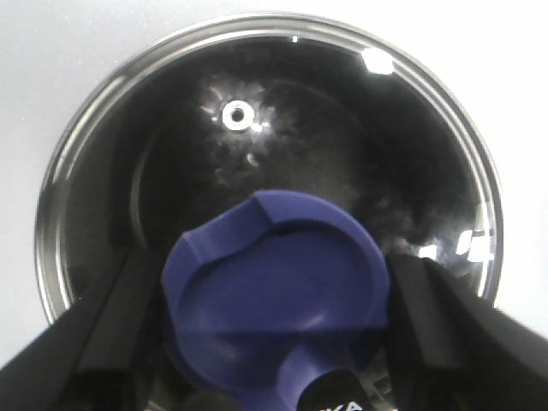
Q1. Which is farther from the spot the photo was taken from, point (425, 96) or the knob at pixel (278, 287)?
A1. That would be point (425, 96).

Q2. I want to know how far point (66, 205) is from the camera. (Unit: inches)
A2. It's roughly 6.3 in from the lens.

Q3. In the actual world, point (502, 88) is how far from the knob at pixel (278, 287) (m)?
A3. Best guess: 0.211 m.

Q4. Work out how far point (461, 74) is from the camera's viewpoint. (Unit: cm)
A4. Maybe 24.4 cm.

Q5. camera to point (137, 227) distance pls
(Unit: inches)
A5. Maybe 9.2 in.

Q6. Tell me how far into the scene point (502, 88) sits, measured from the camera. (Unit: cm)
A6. About 24.6 cm from the camera.

